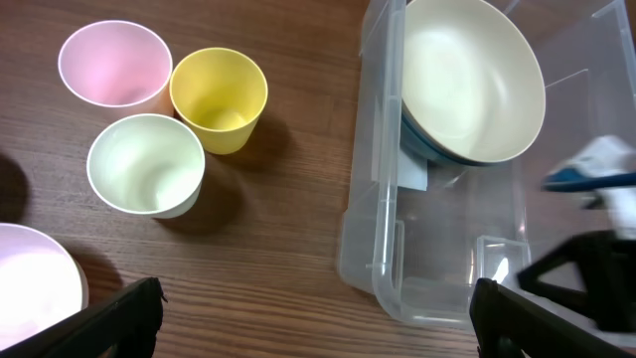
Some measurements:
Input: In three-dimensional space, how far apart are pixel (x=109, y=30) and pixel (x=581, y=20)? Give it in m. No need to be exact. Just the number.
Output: 0.50
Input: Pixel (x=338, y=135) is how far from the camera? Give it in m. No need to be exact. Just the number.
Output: 0.37
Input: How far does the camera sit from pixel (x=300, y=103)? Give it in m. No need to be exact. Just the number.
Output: 0.37
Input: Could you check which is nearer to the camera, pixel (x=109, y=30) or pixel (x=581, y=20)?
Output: pixel (x=109, y=30)
